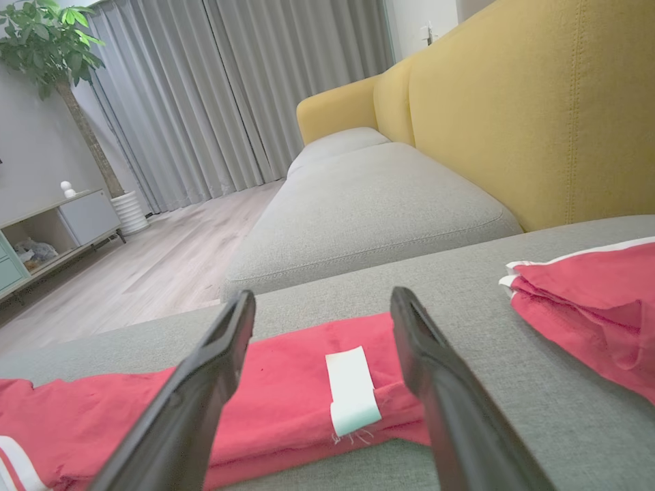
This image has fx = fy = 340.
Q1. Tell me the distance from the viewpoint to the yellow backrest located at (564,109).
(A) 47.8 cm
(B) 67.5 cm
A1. (A) 47.8 cm

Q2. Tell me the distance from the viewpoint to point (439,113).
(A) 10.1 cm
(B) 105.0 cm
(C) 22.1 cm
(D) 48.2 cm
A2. (B) 105.0 cm

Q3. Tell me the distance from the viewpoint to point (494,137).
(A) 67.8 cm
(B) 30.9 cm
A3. (A) 67.8 cm

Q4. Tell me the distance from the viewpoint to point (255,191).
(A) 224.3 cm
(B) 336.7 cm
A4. (B) 336.7 cm

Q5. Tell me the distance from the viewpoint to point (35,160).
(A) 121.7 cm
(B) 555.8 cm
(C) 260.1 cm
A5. (C) 260.1 cm

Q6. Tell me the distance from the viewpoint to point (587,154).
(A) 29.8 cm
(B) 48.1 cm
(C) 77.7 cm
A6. (B) 48.1 cm

